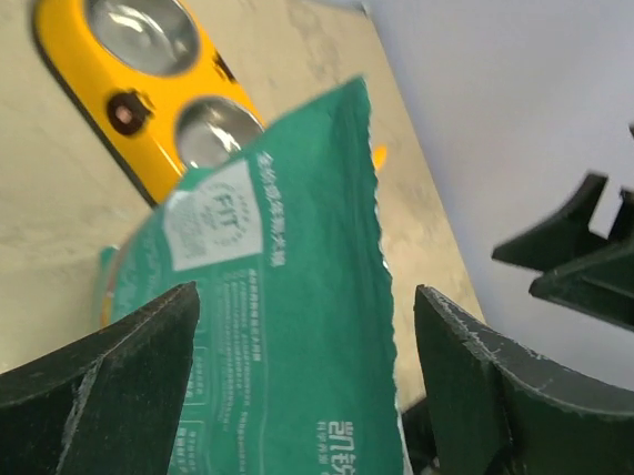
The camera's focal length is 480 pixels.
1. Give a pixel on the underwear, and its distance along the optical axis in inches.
I can't see the underwear here.
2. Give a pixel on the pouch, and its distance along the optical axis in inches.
(287, 310), 9.5 in
